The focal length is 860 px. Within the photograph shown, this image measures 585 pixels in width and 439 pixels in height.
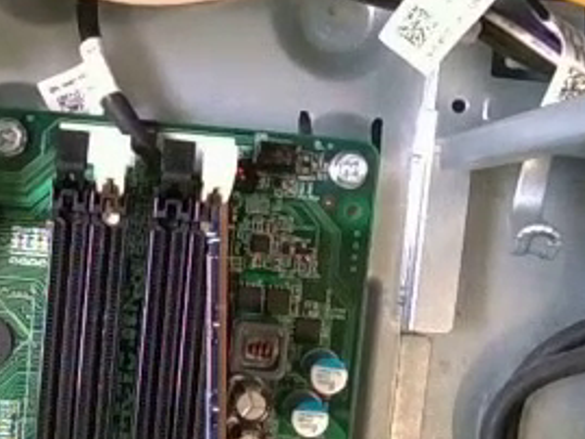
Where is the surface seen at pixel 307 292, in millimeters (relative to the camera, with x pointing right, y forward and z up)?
(3, 186, -16)

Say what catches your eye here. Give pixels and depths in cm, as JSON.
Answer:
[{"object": "ram", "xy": [218, 396], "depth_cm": 16.9}]

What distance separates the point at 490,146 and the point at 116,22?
0.273ft

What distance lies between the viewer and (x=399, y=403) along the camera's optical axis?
203 millimetres

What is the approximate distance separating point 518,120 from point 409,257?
53 mm

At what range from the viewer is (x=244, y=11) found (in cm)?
19.5

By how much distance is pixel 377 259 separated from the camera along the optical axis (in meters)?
0.198

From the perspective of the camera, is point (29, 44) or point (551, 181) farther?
point (551, 181)

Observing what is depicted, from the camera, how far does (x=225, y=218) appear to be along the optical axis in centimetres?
17.4

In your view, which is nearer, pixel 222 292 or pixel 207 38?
pixel 222 292

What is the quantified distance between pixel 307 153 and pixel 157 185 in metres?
0.034

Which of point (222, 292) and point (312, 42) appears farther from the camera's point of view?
point (312, 42)

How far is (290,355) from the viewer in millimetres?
184

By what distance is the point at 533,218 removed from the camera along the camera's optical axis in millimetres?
190

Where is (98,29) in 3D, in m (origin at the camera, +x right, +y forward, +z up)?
(-0.041, 0.182, 0.040)

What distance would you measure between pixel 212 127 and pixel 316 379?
58 mm

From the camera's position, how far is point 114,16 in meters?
0.189

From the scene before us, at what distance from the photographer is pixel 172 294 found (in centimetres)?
17.5
